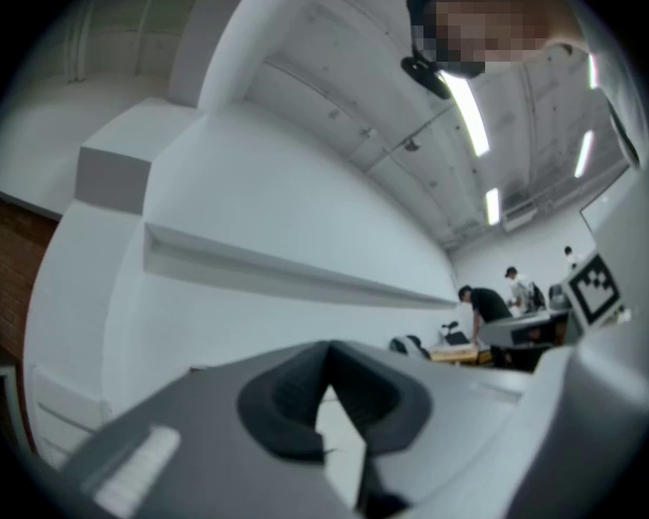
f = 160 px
Question: What's the distance from my viewpoint to the point at column 456, row 205?
Answer: about 2746 mm

Question: What's the distance from my viewpoint to the point at column 217, row 196?
Answer: about 636 mm

Question: What's the distance from my viewpoint to the point at column 369, row 233?
Answer: about 1361 mm

Question: What's the distance from my viewpoint to the point at column 383, row 377?
Answer: about 62 mm

